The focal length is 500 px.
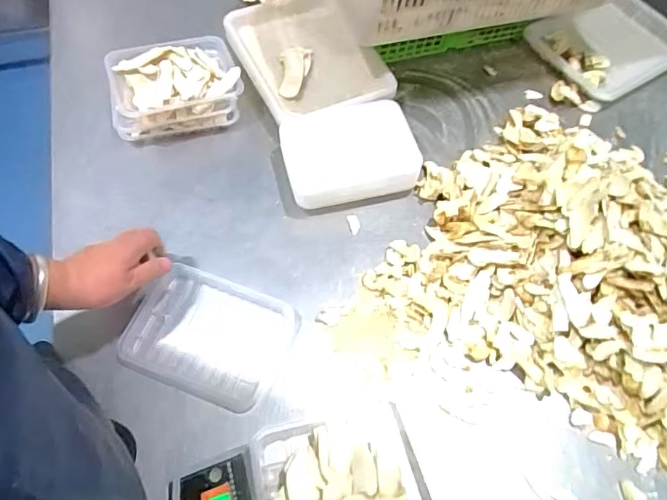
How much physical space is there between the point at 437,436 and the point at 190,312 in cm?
34.1

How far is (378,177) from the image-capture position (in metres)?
0.691

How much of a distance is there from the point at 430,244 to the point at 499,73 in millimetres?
423

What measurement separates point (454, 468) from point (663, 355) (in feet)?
0.856

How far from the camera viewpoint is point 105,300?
532 mm

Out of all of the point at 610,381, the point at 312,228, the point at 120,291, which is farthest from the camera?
the point at 312,228

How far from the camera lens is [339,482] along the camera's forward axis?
44.9 centimetres

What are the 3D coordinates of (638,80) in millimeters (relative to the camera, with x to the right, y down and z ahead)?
(546, -304, 901)

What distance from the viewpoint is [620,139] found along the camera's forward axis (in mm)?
845

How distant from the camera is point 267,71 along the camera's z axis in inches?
33.78

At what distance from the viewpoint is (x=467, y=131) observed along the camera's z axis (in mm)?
840

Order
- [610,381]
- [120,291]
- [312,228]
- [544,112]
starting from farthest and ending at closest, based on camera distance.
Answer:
[544,112] → [312,228] → [610,381] → [120,291]

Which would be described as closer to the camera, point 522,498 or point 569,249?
point 522,498

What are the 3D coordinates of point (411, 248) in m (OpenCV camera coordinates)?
(0.109, -0.002, 0.705)

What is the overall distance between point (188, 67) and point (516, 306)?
0.584 metres

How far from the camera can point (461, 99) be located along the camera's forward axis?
88.3 cm

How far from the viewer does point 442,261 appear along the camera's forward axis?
2.218 feet

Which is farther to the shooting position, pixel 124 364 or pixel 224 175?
pixel 224 175

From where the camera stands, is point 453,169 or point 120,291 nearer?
point 120,291

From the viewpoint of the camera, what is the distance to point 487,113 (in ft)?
2.844

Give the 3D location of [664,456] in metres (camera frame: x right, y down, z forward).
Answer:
(0.381, 0.238, 0.579)

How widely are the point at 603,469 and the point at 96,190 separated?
74.8cm

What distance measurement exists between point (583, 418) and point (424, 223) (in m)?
0.318
